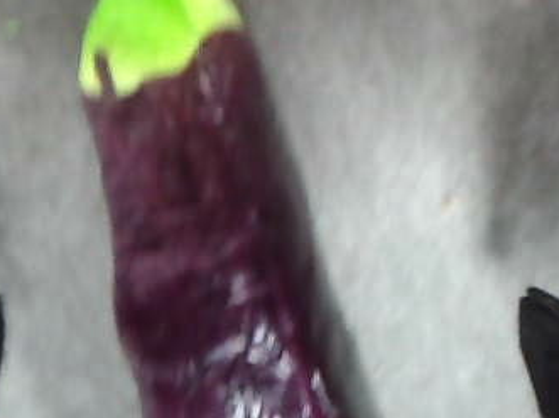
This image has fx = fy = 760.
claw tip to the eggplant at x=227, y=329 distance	1 cm
